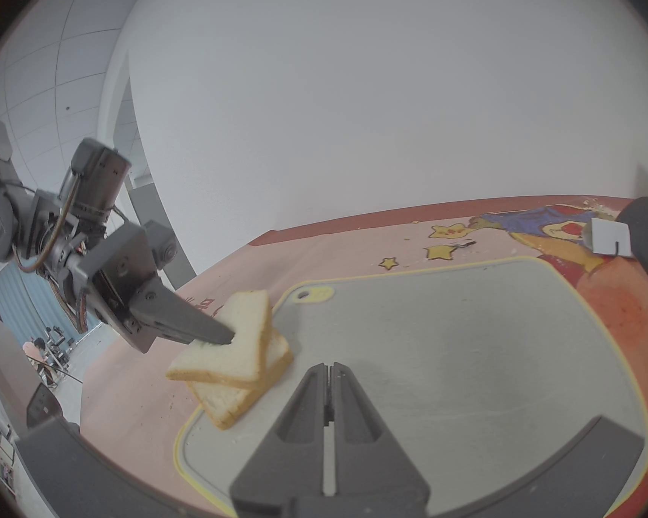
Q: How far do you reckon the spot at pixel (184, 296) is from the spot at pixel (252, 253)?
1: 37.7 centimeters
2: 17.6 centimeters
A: 2
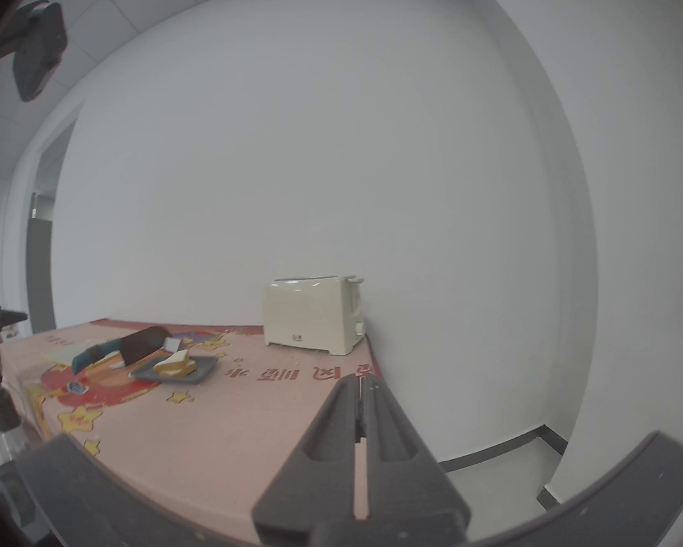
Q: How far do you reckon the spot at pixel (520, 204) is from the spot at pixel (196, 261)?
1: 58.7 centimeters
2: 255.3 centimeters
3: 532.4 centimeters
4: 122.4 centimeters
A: 4
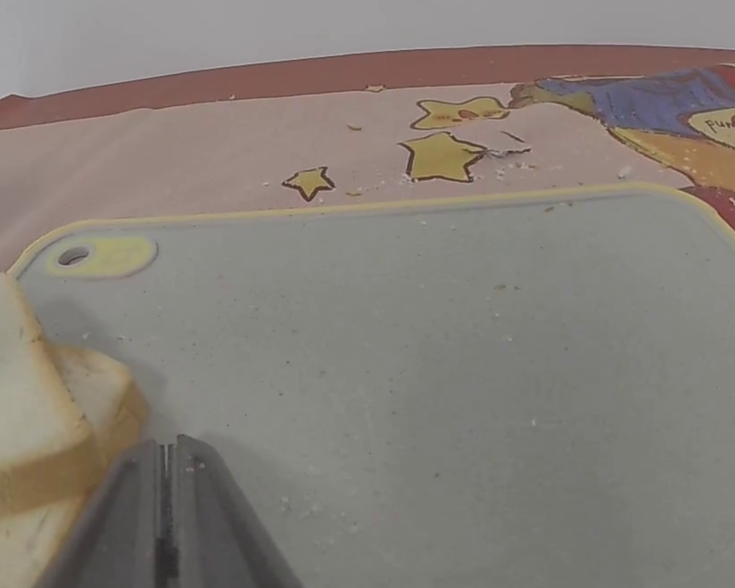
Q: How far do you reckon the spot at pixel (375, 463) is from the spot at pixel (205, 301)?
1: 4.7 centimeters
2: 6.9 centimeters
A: 2
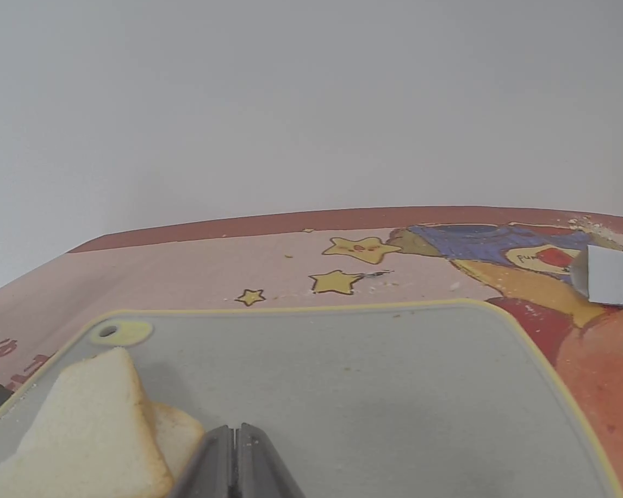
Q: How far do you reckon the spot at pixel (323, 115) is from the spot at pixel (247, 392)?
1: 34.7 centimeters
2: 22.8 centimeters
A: 1
